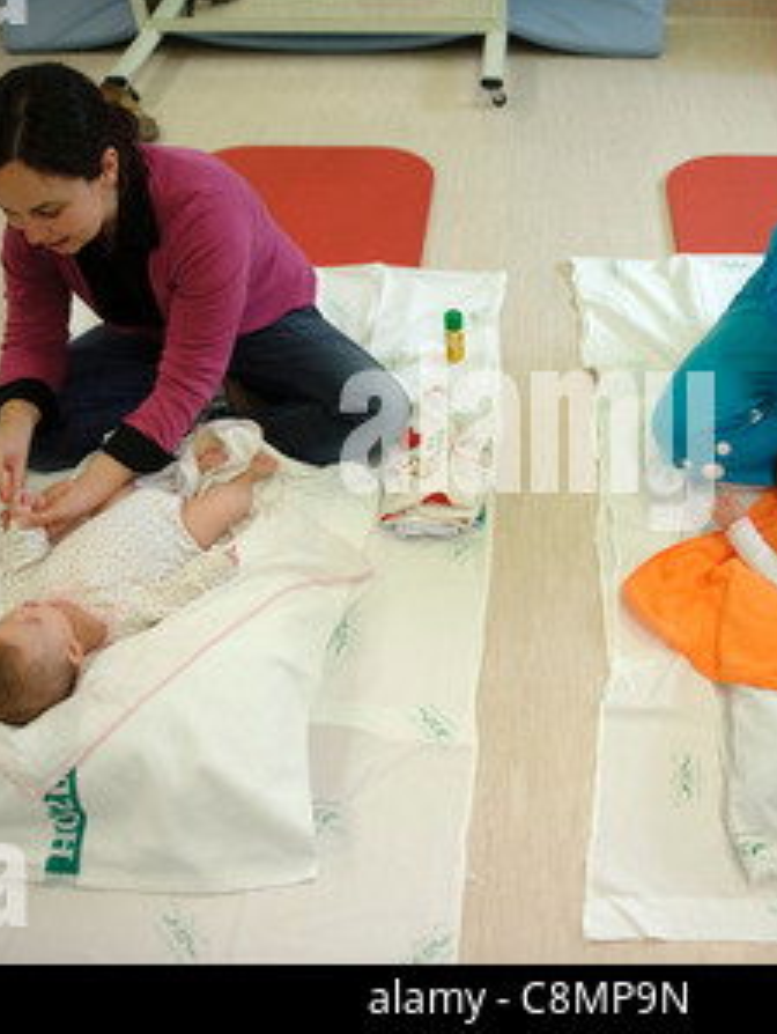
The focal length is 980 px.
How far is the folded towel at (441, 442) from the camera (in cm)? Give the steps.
Edge pixels: (463, 367), (427, 537)
Real size: about 28.0 cm
Apparent size = sqrt((463 - 427)^2 + (537 - 367)^2) = 174 px
Depth = focal length * real size / apparent size = 980 * 28.0 / 174 = 157.7 cm
